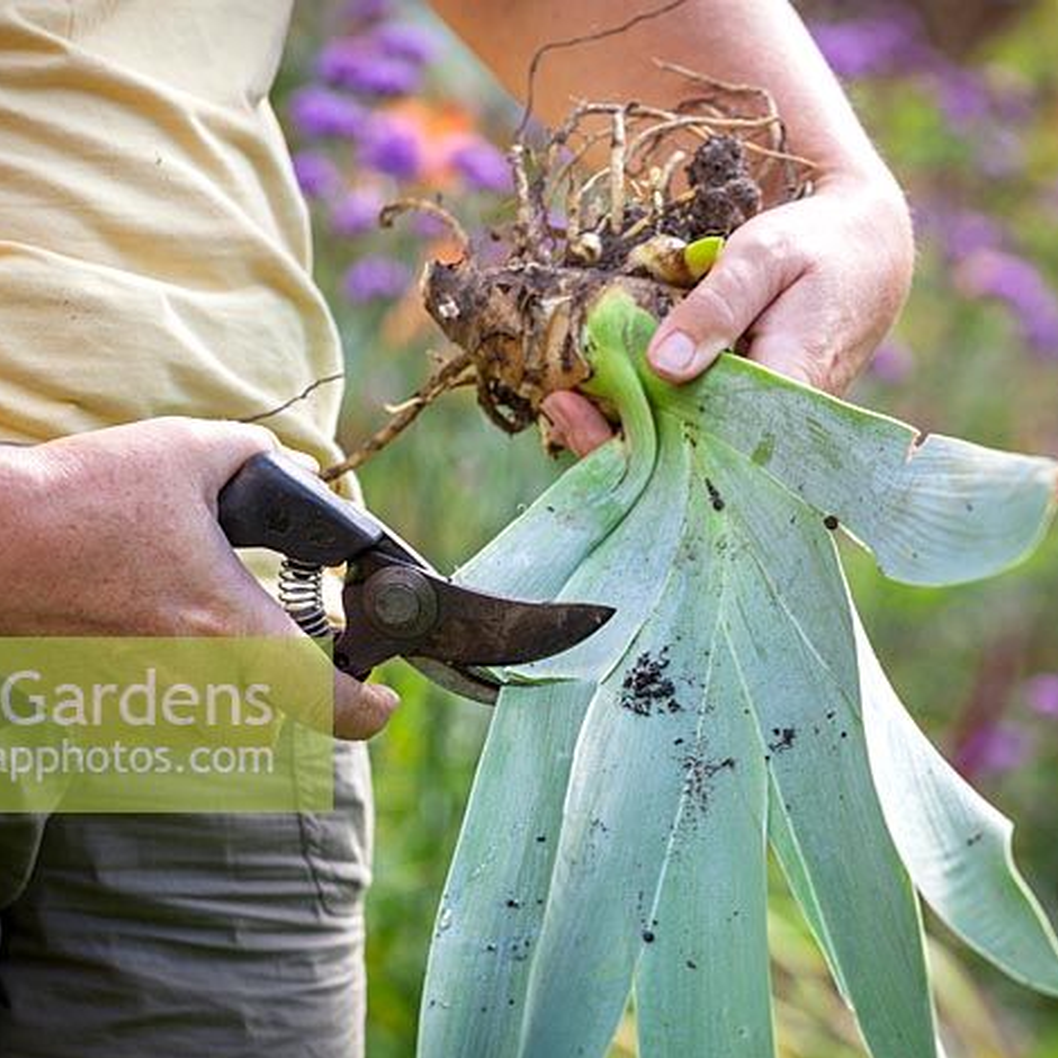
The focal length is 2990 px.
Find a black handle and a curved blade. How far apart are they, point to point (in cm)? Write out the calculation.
Black handle: at (293, 514), depth ≈ 73.6 cm
Curved blade: at (503, 629), depth ≈ 76.5 cm
Offset across the image ≈ 5.7 cm
Depth offset = 76.5 - 73.6 = 2.9 cm
Total distance = √(offset across the image² + depth offset²) = √(5.7² + 2.9²) = 6.4 cm
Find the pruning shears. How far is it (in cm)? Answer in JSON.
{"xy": [386, 586], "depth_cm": 75.2}
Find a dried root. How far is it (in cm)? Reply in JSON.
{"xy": [593, 239], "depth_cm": 83.5}
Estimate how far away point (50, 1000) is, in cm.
80.8
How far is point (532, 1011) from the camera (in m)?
0.762
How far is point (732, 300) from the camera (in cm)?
78.9
